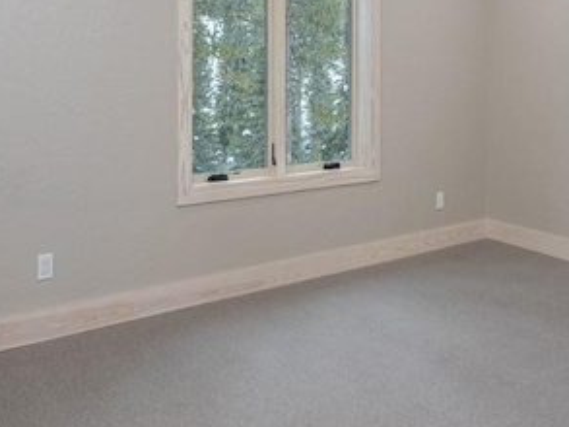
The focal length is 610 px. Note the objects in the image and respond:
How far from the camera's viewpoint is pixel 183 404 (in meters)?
2.51

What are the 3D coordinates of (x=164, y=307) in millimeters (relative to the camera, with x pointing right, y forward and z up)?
(-624, 3520, -496)

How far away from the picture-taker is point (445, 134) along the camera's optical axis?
445 centimetres

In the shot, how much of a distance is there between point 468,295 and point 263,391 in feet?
4.92

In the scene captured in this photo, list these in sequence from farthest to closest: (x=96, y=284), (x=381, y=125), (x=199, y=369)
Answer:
(x=381, y=125)
(x=96, y=284)
(x=199, y=369)

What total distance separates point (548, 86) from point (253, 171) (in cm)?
215

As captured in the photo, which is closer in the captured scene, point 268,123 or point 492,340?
point 492,340

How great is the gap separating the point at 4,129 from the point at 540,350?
267cm

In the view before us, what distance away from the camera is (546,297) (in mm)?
3397

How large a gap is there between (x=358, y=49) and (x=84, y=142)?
1854 millimetres

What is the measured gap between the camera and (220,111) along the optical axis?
367cm

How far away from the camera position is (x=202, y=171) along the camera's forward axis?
366 centimetres

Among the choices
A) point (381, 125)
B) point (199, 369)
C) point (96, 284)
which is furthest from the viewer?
point (381, 125)

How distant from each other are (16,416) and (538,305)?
2.51 m

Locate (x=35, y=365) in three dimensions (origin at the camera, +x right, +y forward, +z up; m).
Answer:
(-1.05, 2.95, -0.65)

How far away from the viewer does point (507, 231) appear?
4.56 meters

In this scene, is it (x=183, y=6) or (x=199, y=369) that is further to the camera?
(x=183, y=6)

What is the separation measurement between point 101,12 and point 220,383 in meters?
1.89

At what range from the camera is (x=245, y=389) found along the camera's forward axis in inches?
102

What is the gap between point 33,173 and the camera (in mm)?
3135

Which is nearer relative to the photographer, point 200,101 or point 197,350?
point 197,350

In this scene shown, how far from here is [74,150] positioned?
3215 millimetres

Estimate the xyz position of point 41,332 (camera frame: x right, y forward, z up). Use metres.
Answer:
(-1.13, 3.22, -0.56)
